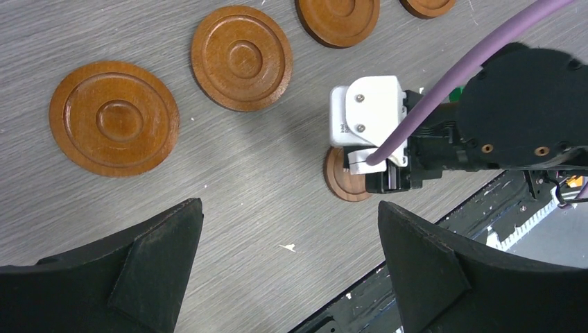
The off-center distance of the darker brown coaster seen at column 113, row 107 from the gripper centerline is 0.170m to the left.
The along-axis distance from the fingertips to the darker brown coaster seen at column 113, row 107 works out to 0.145m.
